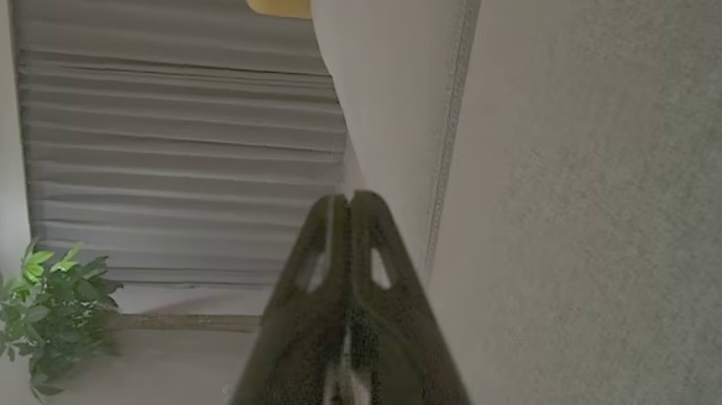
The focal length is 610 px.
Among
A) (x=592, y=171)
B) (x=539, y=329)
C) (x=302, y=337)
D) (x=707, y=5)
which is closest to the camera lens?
(x=302, y=337)

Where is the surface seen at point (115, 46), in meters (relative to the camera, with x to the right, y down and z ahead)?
(-1.457, -0.928, 3.525)

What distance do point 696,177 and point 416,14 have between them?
488 millimetres

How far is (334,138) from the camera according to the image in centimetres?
389.9

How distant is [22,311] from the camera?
3.251 meters

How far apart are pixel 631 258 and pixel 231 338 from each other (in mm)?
3736

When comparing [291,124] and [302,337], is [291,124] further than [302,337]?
Yes

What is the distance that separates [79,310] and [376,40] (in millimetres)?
3089

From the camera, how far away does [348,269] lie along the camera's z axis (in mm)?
87

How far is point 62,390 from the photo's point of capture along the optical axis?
10.676ft

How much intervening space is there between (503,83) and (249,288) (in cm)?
413.5

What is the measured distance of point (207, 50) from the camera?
11.806 feet

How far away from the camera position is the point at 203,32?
355.7 centimetres

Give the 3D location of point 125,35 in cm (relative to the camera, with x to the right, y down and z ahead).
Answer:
(-139.2, -99.0, 350.8)

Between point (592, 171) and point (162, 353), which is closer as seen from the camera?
point (592, 171)

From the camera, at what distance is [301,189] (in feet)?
13.243

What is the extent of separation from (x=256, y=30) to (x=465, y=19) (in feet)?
10.621

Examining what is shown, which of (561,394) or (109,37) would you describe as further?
(109,37)

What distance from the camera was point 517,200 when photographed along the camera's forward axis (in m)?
0.287

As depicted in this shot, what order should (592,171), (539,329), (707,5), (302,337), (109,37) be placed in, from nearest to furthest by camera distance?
1. (302,337)
2. (707,5)
3. (592,171)
4. (539,329)
5. (109,37)

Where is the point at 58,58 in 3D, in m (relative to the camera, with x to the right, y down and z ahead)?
(-1.793, -0.854, 3.512)

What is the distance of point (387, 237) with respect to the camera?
0.092m

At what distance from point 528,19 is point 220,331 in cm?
366.5
